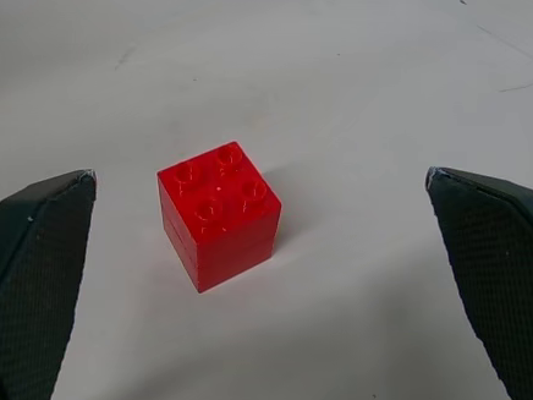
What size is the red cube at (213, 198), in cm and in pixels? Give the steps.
Real size ≈ 4.2 cm
Edge pixels: (193, 157), (248, 268)
Apparent size = sqrt((248 - 193)^2 + (268 - 157)^2) = 124 px
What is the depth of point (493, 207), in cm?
7.9
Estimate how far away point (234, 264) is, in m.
0.159
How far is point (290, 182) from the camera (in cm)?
19.2
